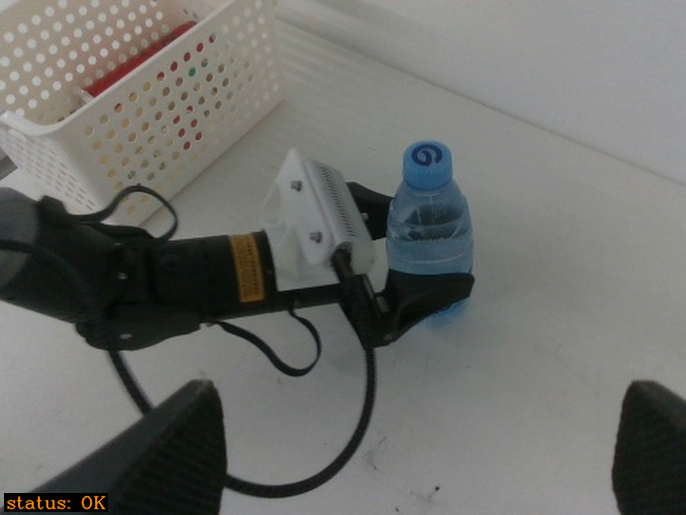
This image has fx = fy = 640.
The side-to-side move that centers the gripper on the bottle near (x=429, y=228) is 0.9 inches right.
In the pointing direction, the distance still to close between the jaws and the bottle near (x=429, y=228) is 12.3 inches.
